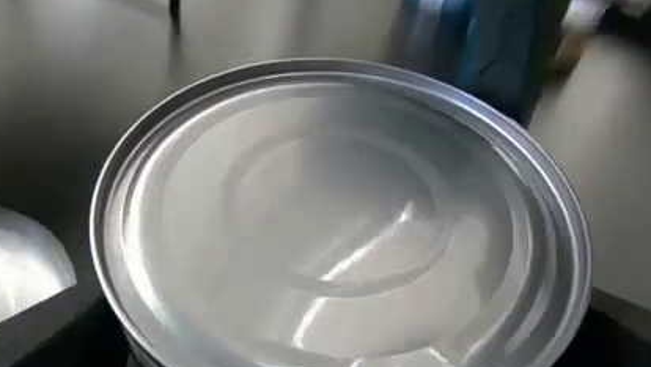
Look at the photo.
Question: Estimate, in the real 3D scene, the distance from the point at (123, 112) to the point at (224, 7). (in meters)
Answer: 0.180 m.

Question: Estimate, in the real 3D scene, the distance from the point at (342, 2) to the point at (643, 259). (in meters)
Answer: 0.318 m.

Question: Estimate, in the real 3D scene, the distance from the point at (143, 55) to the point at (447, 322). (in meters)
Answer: 0.301 m.

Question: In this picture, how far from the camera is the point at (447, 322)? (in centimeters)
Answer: 7.9 cm.

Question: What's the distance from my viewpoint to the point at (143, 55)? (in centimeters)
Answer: 32.6 cm.

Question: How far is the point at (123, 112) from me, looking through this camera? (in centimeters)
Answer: 26.9 cm.

